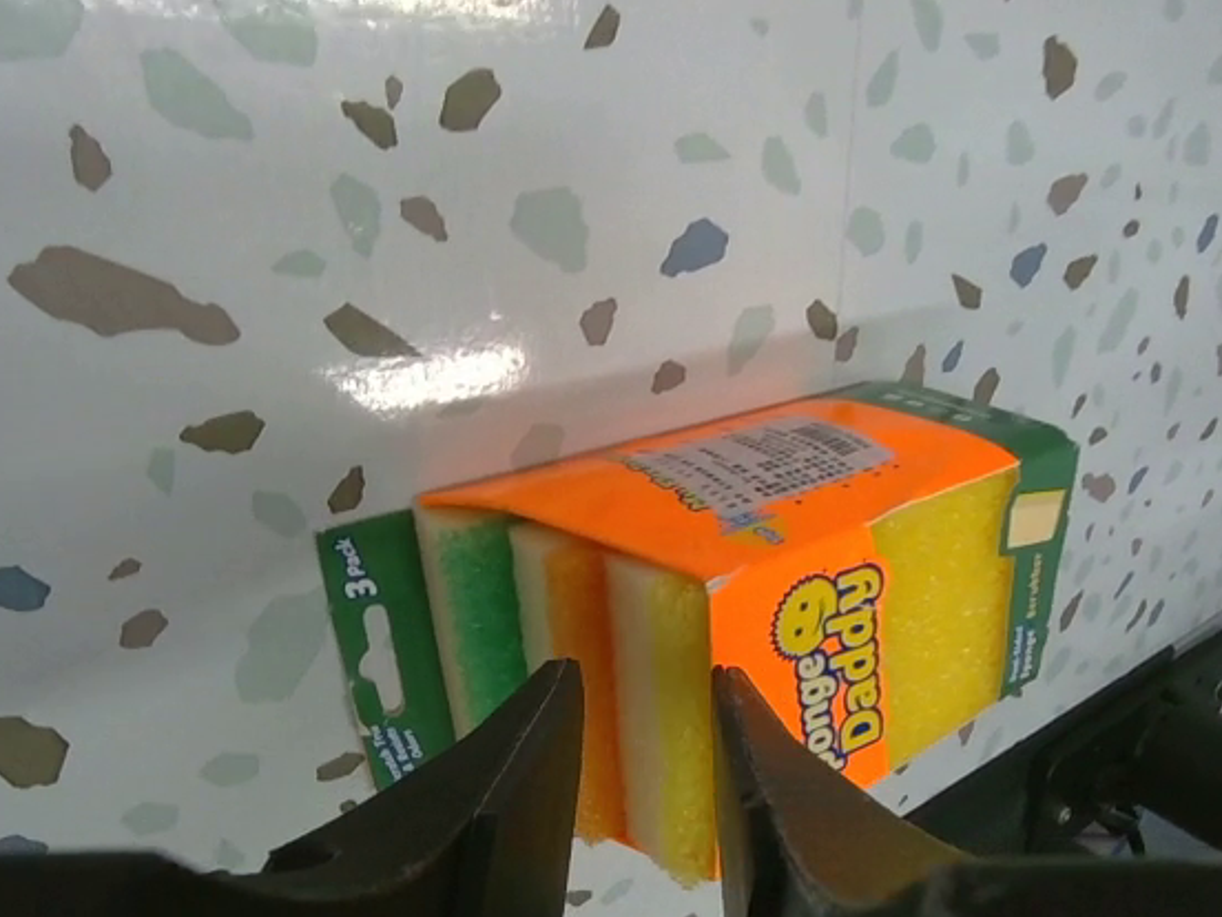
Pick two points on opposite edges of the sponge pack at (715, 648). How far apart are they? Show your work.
Real size ≈ 15.2 cm
Endpoints: (451, 714), (1057, 563)
Size in the image = √((1057 - 451)² + (714 - 563)²) = 625 px
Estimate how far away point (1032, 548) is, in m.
0.21
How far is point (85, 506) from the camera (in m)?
0.14
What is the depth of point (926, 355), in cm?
26.5
